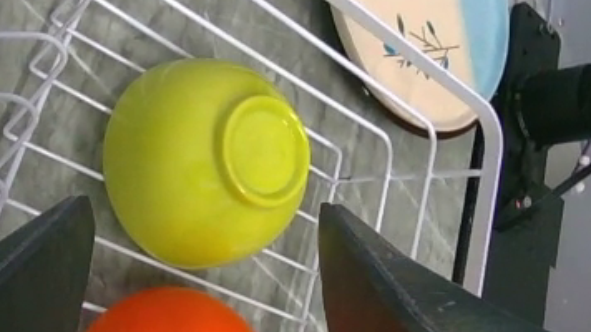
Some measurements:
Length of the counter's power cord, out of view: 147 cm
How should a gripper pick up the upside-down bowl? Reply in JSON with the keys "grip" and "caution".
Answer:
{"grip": "Close gently on the raised foot ring or on opposite sides of the bowl", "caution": "Lift slowly so it does not slip or catch on the wires"}
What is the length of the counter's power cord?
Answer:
The counter's power cord is 147 cm long.
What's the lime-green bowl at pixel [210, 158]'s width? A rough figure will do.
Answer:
Approx. 0.10 m.
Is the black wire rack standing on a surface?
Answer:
The wire rack is white, not black, and there is a grey surface beneath it.
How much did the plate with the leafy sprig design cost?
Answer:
Can't tell from the photo.
